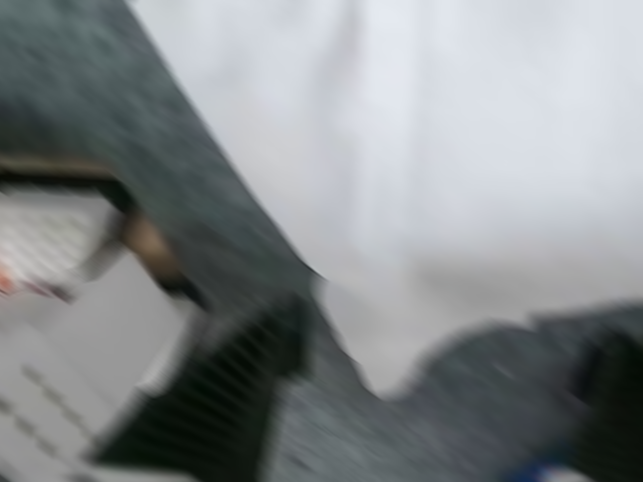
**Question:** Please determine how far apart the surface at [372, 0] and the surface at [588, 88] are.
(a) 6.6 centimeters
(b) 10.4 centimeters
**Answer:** (a)

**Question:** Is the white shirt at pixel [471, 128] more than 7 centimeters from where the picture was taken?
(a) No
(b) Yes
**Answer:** (b)

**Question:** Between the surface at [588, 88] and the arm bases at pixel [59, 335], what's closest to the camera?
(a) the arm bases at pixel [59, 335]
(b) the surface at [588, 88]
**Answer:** (b)

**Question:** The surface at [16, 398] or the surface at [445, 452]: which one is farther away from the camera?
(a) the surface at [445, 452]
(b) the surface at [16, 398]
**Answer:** (a)

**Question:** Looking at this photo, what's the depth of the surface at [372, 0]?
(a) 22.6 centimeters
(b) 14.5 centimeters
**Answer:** (b)

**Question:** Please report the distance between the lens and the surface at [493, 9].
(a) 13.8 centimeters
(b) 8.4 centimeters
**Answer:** (a)

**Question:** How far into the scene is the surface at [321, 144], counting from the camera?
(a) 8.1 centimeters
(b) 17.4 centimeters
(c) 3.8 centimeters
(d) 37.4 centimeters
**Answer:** (b)

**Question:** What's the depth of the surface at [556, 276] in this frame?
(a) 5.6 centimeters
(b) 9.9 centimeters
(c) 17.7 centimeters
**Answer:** (c)

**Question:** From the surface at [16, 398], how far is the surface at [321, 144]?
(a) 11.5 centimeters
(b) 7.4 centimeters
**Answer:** (a)

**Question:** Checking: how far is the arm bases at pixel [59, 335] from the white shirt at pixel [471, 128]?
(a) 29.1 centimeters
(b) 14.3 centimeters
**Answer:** (b)

